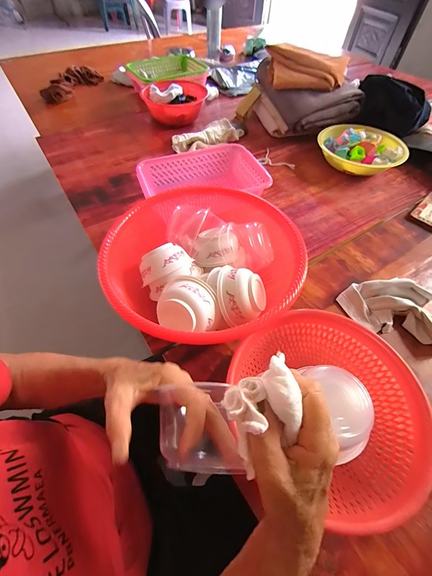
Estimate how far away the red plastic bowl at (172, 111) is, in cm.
96.4
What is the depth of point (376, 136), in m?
0.77
